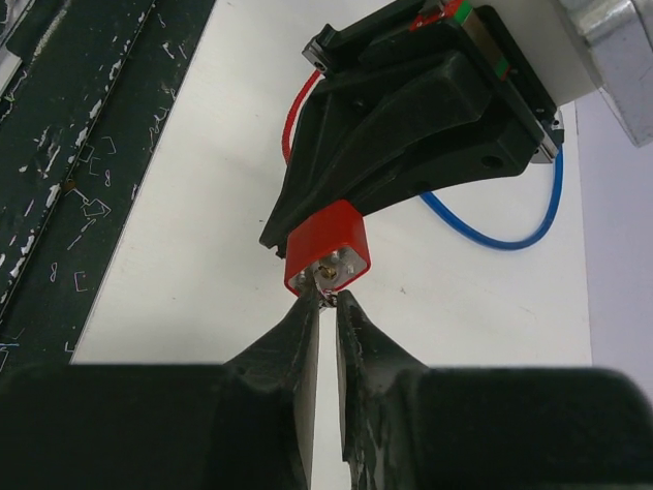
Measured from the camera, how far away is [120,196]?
29.6 centimetres

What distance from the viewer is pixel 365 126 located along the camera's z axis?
0.492 ft

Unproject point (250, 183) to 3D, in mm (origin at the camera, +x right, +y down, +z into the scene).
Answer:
(-64, -52, 344)

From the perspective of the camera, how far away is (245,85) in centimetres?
36.3

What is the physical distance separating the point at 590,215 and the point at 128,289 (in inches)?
30.51

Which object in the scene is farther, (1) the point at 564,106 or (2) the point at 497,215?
(1) the point at 564,106

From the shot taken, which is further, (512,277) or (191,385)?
(512,277)

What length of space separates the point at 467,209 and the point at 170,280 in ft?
1.25

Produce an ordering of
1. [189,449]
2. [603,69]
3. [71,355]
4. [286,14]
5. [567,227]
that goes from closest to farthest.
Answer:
[189,449] < [603,69] < [71,355] < [286,14] < [567,227]

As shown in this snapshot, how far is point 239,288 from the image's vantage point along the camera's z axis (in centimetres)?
31.7

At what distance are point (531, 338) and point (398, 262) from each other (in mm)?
260

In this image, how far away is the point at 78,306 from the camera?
266 mm

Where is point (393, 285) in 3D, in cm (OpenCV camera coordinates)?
(6.8, 4.2, 41.4)

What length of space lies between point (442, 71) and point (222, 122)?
0.844 ft

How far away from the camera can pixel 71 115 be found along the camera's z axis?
27.3 centimetres

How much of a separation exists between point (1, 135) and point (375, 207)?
0.778 feet

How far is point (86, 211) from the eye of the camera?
0.28 m

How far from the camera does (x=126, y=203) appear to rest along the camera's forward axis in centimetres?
29.7

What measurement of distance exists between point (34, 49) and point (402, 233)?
0.35 meters

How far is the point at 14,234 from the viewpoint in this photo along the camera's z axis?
240 millimetres

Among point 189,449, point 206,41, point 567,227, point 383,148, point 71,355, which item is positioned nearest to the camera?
point 189,449

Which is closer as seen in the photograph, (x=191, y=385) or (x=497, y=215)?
(x=191, y=385)

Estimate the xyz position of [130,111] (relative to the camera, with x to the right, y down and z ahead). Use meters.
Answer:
(-0.152, -0.104, 0.313)
